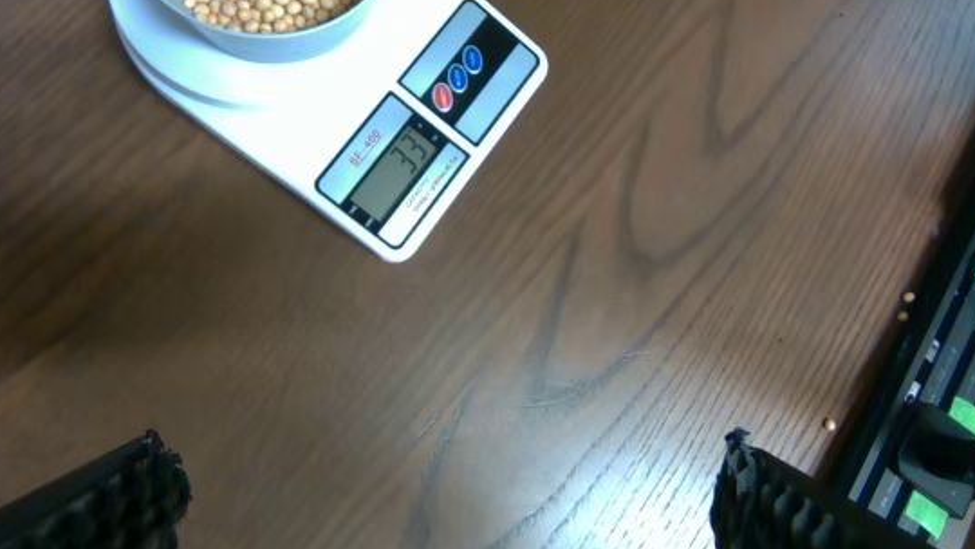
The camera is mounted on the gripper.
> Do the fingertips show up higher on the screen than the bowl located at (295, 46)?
No.
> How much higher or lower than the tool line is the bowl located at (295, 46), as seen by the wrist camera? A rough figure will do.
Nudge it 2 inches up.
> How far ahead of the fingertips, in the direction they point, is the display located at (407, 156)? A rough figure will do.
The display located at (407, 156) is 9 inches ahead.
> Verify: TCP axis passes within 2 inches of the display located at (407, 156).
yes
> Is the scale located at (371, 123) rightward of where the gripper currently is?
no
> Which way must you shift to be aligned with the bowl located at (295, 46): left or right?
Should be left.
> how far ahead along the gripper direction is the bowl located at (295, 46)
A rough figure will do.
I'd say 8 inches.
